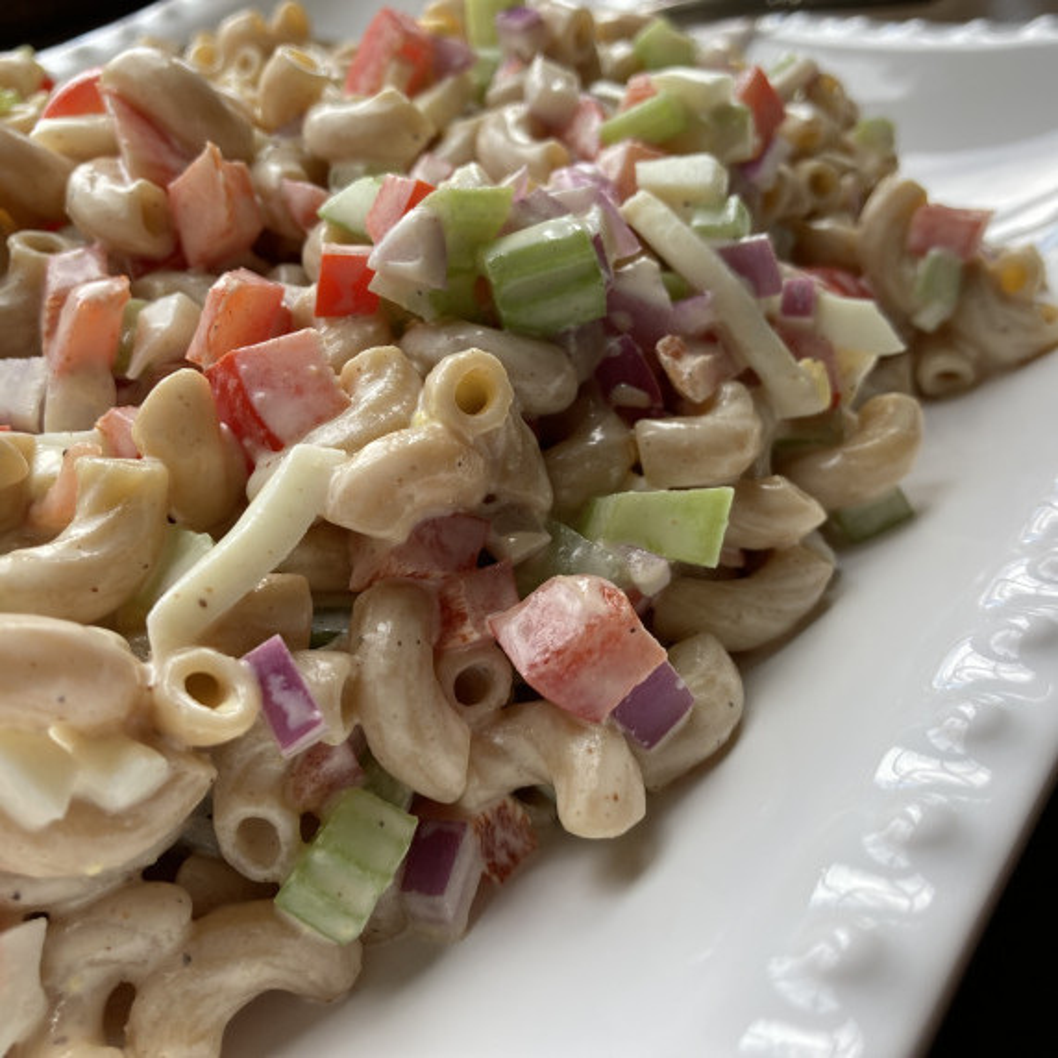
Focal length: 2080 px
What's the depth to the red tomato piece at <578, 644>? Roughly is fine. 8 in
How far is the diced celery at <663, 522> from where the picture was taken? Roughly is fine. 9 in
